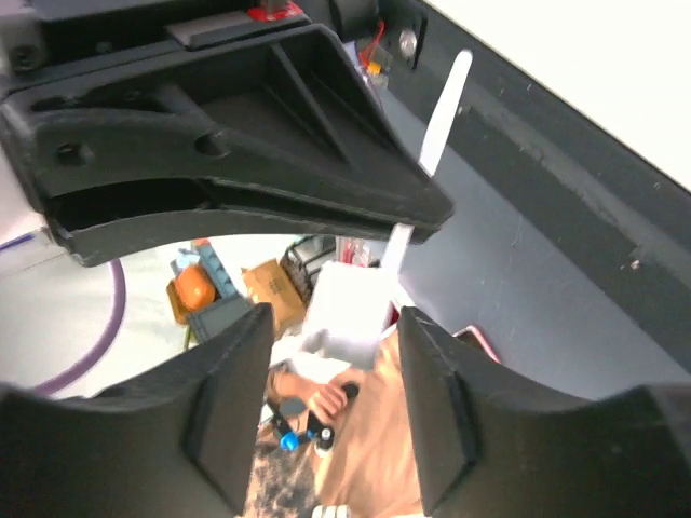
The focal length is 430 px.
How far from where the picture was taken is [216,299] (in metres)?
2.682

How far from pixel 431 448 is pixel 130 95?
118 mm

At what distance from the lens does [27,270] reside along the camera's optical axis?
9.235 feet

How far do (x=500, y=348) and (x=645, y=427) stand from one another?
0.652 m

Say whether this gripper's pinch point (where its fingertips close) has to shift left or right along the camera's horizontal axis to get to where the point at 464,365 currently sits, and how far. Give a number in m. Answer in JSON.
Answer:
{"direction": "right", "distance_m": 0.028}

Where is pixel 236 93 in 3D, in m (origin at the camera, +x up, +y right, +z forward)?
(0.054, -0.035, 0.140)

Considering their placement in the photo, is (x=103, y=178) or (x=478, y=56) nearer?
(x=103, y=178)

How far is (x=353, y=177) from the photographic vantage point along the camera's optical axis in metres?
0.139

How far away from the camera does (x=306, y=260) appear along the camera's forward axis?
2.260 metres

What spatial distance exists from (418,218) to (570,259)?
368mm

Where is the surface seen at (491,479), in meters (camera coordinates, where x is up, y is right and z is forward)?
(-0.032, 0.021, 0.061)

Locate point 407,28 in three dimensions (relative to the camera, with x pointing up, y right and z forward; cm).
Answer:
(27.1, 7.6, 49.8)

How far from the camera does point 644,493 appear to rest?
3.4cm

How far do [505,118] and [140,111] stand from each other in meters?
0.410

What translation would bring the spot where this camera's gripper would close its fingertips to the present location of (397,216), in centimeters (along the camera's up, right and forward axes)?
(3.3, 2.1, -0.6)

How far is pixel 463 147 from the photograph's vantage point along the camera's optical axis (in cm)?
51.2

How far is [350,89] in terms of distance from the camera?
0.153 meters

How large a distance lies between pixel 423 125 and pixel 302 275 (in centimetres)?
178.6

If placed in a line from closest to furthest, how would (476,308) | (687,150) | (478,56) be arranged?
1. (687,150)
2. (478,56)
3. (476,308)

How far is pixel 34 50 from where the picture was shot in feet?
0.336

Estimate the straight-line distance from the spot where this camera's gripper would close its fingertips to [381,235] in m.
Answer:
0.031

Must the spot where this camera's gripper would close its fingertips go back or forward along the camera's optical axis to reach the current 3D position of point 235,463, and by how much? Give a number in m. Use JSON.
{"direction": "back", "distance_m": 0.057}

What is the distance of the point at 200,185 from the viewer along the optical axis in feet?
0.453

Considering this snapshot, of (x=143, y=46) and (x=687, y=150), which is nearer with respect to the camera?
(x=143, y=46)

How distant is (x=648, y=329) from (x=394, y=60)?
16.60 inches

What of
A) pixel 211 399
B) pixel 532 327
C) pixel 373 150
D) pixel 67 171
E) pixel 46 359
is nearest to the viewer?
pixel 211 399

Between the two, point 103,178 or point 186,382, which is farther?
point 103,178
